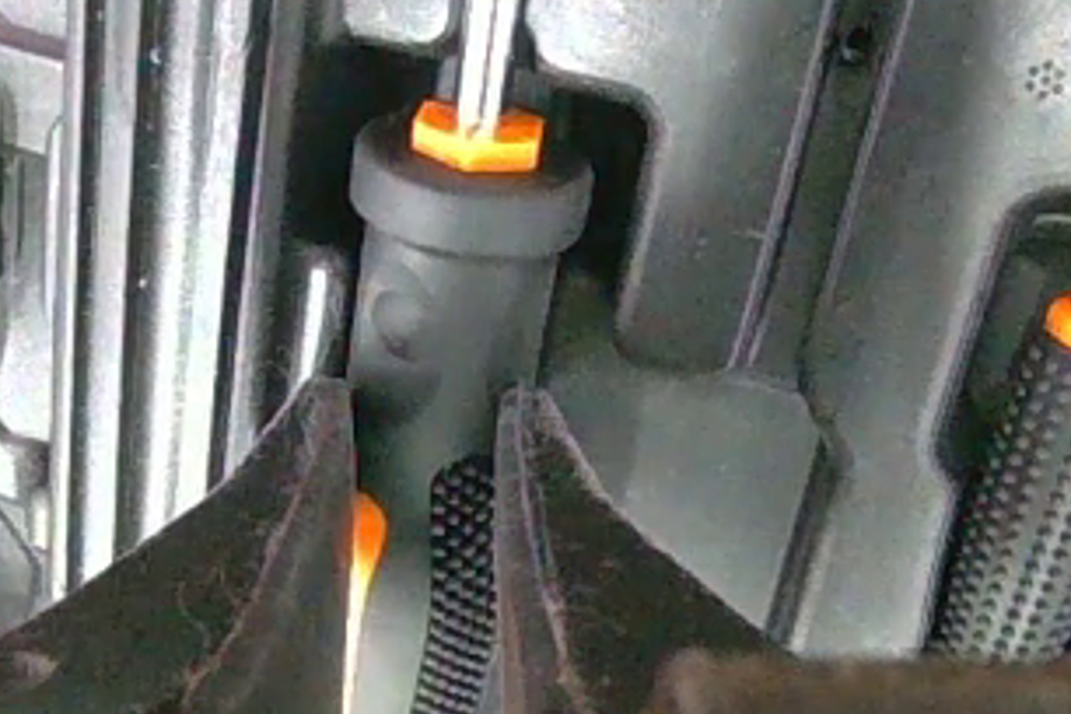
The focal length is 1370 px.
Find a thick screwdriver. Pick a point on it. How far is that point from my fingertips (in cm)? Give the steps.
Where the fingertips would meet: pixel (431, 426), depth ~ 14.9 cm
Thick screwdriver: pixel (474, 194), depth ~ 13.3 cm
Ahead = object depth - fingertip depth = 13.3 - 14.9 = -1.6 cm
Right of the fingertips ~ 0.5 cm
Down from the fingertips ~ -2.5 cm
Straight-line distance = sqrt(ahead**2 + right**2 + down**2) = sqrt((-1.6)**2 + 0.5**2 + (-2.5)**2) = 3.0 cm
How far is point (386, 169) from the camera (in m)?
0.136
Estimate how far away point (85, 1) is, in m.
0.141
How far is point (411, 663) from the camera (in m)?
0.154
